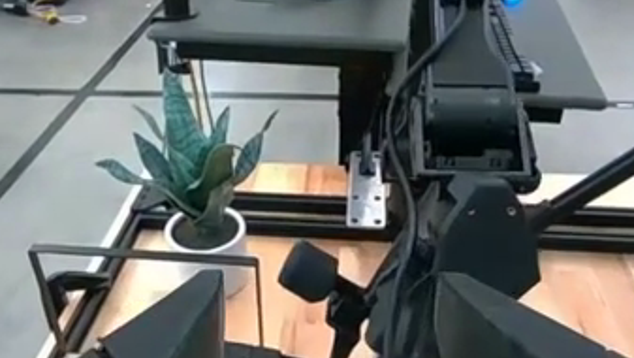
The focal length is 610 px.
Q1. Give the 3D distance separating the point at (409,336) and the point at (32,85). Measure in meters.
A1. Roughly 3.04 metres

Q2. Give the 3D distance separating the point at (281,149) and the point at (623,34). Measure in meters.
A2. Roughly 2.12 metres

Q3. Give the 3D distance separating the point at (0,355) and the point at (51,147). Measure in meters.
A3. Roughly 1.12 metres

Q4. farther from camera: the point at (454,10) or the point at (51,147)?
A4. The point at (51,147)

